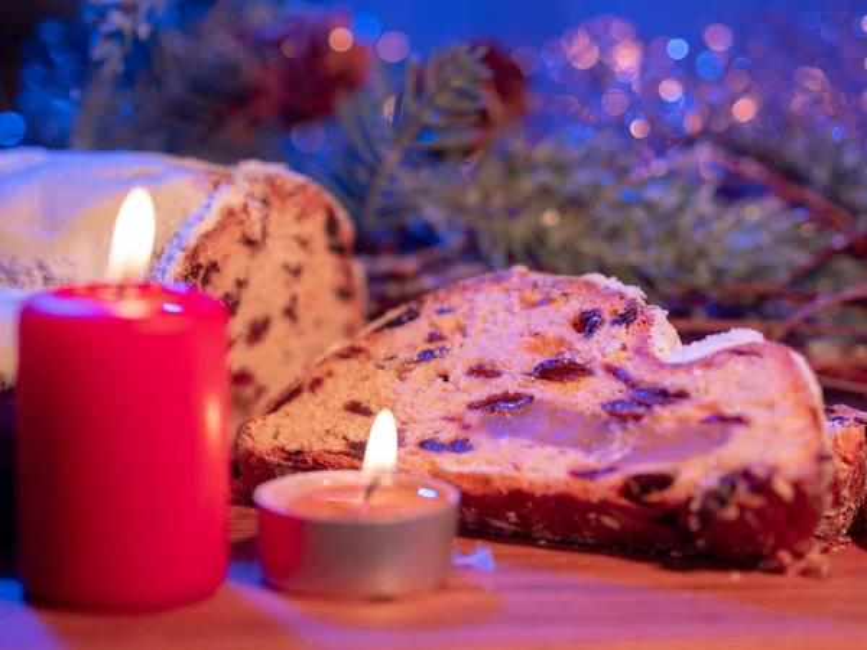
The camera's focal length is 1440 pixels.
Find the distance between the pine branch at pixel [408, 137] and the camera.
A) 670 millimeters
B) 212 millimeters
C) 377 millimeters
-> C)
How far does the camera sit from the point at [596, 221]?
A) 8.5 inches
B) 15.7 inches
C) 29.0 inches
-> B)
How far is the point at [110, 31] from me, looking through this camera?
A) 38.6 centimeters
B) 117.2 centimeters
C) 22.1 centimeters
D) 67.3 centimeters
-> A)
